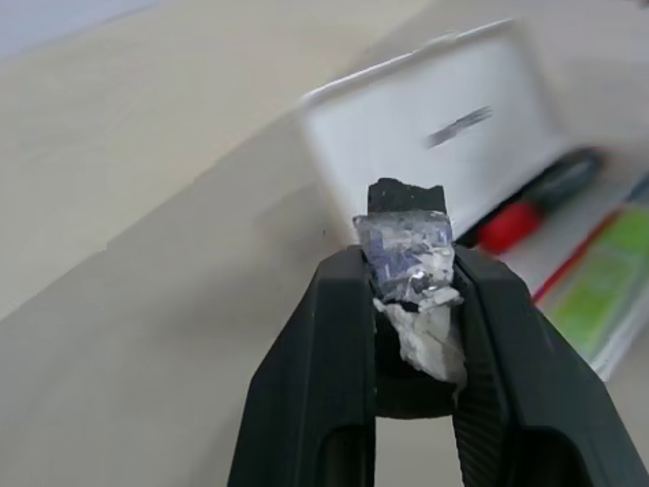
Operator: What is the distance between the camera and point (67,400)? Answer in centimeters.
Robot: 21.8
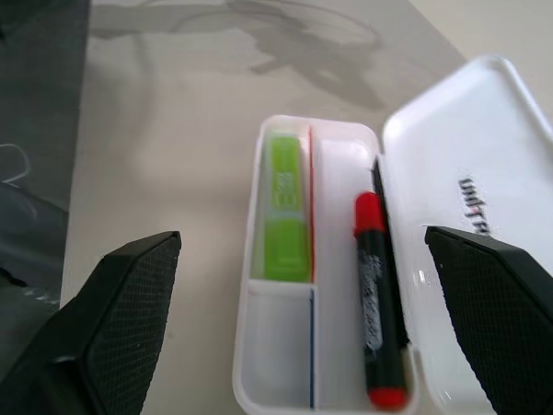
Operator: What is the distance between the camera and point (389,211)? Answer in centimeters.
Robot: 23.1
